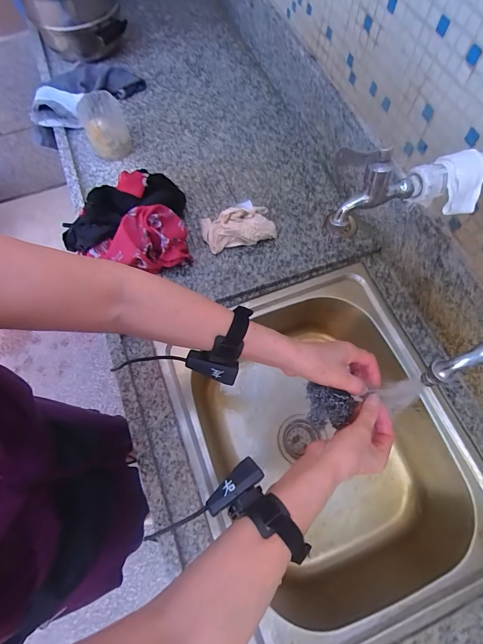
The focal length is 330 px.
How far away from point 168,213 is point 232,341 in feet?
1.236

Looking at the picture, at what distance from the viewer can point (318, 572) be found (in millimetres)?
627

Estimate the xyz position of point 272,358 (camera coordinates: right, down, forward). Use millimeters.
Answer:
(38, 45, 414)

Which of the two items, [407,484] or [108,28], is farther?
[108,28]

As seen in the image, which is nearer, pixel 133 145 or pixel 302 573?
pixel 302 573

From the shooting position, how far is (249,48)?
101.0 centimetres

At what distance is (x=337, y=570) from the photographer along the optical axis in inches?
24.58

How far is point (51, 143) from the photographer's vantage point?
0.882 metres

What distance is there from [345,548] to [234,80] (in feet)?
3.896

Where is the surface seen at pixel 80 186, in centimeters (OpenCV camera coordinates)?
(-37.1, -31.1, 76.4)

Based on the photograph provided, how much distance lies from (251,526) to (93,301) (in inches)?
10.71

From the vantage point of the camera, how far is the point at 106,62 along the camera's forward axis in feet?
3.157

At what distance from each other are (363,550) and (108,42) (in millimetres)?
1393

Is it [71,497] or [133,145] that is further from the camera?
[133,145]

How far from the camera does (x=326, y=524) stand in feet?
2.220

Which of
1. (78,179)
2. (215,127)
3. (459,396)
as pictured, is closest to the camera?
(459,396)

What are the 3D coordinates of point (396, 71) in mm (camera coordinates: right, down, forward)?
(257, -416, 550)

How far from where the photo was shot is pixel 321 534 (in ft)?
2.200

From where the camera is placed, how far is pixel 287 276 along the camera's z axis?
67.6 centimetres

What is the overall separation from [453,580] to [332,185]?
770 mm

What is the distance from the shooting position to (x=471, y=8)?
0.402m

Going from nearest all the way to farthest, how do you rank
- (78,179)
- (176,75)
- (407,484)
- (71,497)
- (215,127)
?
(71,497) < (407,484) < (78,179) < (215,127) < (176,75)

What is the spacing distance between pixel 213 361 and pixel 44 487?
8.61 inches
